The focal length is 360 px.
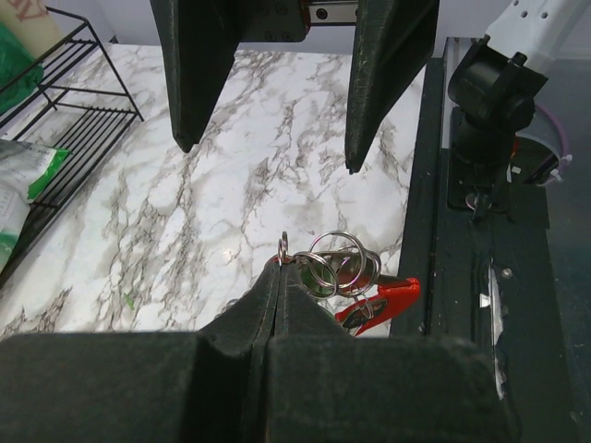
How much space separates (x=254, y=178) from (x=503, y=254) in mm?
329

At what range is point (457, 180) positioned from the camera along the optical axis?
1.539 feet

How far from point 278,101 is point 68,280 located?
1.358 ft

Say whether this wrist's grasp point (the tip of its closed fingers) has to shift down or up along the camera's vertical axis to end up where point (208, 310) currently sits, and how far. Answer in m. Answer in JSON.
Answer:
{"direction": "down", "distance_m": 0.076}

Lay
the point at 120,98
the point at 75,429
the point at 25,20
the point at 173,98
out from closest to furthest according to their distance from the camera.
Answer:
the point at 75,429 < the point at 173,98 < the point at 25,20 < the point at 120,98

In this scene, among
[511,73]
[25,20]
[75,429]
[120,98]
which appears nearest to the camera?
[75,429]

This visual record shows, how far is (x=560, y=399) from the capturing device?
315mm

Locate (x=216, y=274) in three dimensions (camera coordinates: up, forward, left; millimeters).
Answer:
(-58, 428, 96)

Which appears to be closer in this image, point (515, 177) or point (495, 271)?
point (495, 271)

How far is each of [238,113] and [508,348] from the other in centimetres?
50.6

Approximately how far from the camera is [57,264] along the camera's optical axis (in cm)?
46.0

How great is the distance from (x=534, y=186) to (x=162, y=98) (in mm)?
616

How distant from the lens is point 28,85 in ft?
1.44

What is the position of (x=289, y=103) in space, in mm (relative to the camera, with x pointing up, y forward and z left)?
(207, 612, 14)

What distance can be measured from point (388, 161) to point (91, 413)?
0.51 m

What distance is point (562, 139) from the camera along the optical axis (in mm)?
492

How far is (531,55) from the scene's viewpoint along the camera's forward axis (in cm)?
35.0

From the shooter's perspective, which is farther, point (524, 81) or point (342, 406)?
point (524, 81)

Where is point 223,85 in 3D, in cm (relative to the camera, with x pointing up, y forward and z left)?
(7.2, 18.3, 3.8)

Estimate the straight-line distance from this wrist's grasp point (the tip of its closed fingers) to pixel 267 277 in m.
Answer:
0.02

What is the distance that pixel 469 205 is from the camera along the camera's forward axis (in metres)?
0.44

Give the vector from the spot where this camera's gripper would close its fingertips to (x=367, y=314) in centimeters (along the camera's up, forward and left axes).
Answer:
(-2.3, 2.0, -3.9)

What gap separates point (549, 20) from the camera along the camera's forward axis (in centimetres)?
33.4

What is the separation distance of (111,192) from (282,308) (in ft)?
1.69

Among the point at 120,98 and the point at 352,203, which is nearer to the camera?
the point at 352,203

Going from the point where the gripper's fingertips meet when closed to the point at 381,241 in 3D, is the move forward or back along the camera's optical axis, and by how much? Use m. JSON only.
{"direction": "forward", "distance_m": 0.284}

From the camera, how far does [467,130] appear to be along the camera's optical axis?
0.45 meters
